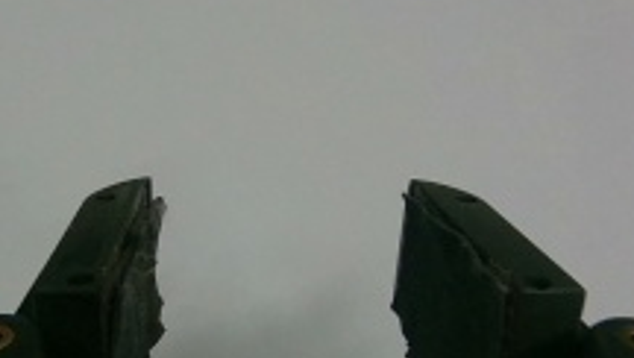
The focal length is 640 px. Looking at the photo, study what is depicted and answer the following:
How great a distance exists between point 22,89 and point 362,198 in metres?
0.117

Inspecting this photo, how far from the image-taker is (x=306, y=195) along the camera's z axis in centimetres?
19.6

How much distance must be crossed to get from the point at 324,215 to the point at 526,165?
0.077 m

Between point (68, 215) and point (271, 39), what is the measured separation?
112mm

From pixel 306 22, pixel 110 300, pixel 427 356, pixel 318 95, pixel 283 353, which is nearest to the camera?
pixel 110 300

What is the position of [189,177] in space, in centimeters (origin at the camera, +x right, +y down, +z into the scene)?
(-3.9, 0.0, 19.1)

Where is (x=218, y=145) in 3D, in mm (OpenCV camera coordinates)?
(-32, -11, 202)

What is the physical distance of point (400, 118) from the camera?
0.753ft

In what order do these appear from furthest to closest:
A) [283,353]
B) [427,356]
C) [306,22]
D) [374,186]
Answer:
[306,22] > [374,186] > [283,353] > [427,356]

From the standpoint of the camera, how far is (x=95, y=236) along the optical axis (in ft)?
0.268

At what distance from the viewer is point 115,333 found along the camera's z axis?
0.072 m

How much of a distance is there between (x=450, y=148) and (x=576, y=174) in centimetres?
4.3

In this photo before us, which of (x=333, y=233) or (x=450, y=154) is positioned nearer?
(x=333, y=233)

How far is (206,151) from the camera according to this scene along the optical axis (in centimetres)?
20.0

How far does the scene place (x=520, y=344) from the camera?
0.075 meters

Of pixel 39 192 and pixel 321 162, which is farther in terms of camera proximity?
pixel 321 162

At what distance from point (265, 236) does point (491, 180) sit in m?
0.081

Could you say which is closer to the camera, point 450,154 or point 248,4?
point 450,154

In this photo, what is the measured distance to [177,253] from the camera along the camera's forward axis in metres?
0.171

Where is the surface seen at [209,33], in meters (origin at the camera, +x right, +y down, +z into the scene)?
(-0.041, -0.055, 0.242)

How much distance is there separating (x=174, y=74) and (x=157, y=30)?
0.088 feet

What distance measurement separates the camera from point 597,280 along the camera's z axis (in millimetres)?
196

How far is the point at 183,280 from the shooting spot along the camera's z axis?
0.542 feet
